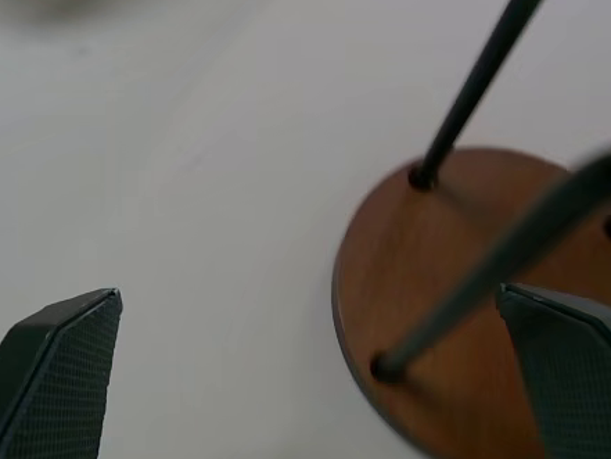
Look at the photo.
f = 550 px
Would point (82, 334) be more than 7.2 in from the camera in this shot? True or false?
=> False
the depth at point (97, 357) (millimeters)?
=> 87 mm
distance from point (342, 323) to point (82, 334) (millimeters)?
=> 102 mm
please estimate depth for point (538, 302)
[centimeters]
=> 9.4 cm
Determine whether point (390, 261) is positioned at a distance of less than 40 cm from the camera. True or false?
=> True
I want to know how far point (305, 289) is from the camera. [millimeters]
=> 178 mm
